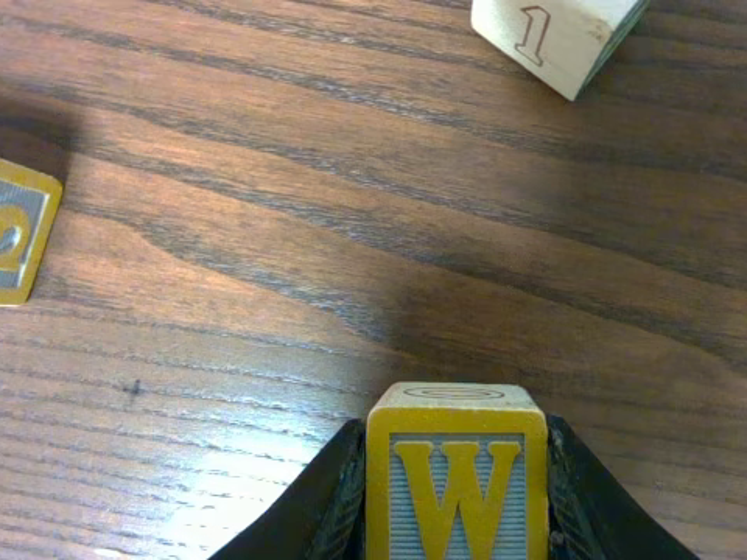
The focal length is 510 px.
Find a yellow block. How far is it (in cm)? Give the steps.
Position in the image: (456, 492)
Endpoints: (368, 471), (545, 471)
Size in pixels = 545 - 368 = 177 px
Actual size ≈ 2.9 cm
Distance = focal length × actual size / size in pixels = 510 × 2.9 / 177 = 8.4 cm
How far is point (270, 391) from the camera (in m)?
0.113
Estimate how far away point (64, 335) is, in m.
0.114
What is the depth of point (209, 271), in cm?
11.5
